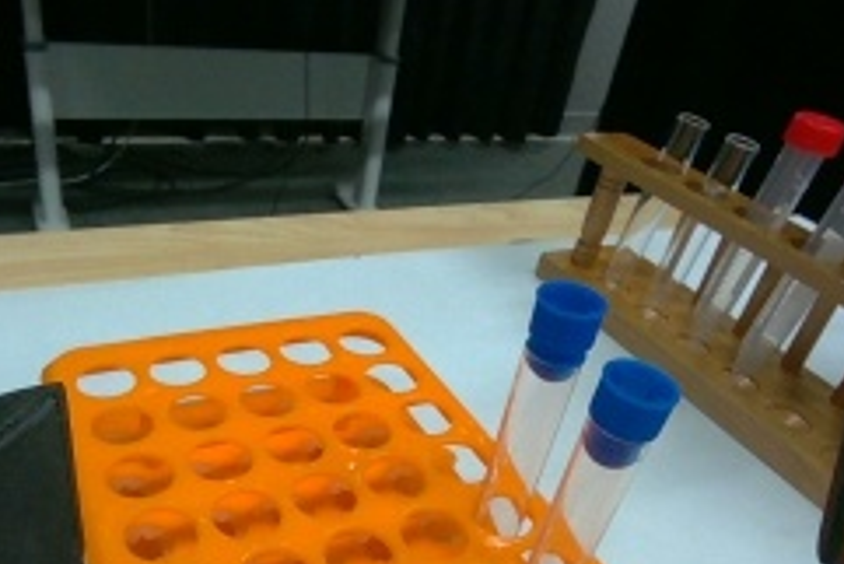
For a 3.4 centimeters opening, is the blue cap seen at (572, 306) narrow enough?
Yes.
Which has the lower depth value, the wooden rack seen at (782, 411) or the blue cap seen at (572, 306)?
The blue cap.
